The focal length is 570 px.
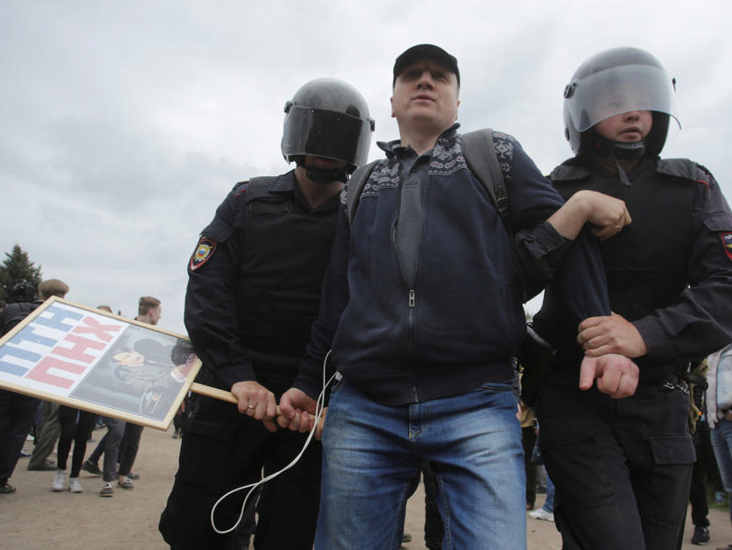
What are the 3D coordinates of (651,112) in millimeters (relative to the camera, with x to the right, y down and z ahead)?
(1064, -604, 2126)

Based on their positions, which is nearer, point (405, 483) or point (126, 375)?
point (405, 483)

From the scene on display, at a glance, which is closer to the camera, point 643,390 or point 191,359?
point 643,390

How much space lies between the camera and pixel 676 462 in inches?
70.8

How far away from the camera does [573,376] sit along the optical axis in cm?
197

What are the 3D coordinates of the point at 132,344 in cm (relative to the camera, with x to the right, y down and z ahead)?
(-93, 28, 227)

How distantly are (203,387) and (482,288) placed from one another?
1090mm

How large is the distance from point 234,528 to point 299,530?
0.26 meters

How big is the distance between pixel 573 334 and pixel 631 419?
0.32m

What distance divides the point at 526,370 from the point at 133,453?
5.77 metres

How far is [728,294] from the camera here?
1755 millimetres

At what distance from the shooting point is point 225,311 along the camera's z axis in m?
2.40

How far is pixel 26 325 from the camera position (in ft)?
6.88

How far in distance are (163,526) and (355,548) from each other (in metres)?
1.08

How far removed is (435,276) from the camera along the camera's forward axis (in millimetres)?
1692

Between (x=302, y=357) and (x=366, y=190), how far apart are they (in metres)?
0.86

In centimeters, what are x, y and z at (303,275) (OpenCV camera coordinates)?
(-27, 0, 249)

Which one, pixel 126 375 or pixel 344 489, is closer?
pixel 344 489

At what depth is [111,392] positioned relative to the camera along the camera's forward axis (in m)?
2.01

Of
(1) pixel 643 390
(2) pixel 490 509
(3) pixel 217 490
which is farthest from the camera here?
(3) pixel 217 490

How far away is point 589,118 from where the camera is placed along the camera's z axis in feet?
7.04

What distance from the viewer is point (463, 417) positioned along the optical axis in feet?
5.33

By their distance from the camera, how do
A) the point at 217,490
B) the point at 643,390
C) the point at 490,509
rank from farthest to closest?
the point at 217,490
the point at 643,390
the point at 490,509
